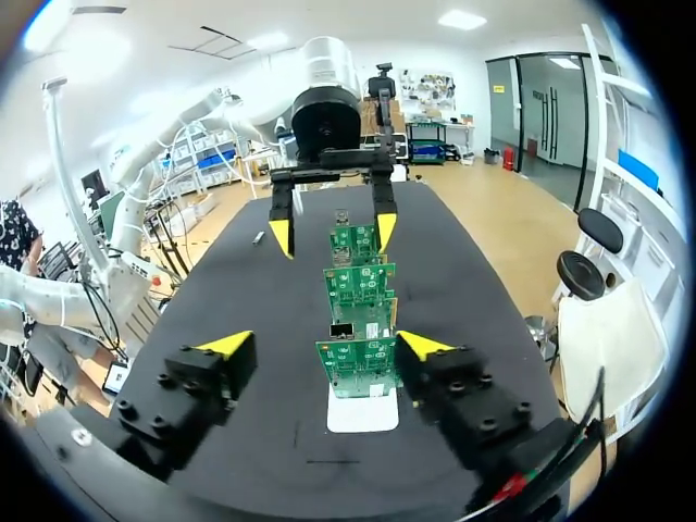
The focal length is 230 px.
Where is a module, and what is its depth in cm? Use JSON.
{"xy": [359, 352], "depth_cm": 15.3}
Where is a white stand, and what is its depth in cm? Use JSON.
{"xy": [371, 413], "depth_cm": 21.0}
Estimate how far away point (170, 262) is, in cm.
150.9
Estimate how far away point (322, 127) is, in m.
0.195
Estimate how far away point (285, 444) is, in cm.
18.7
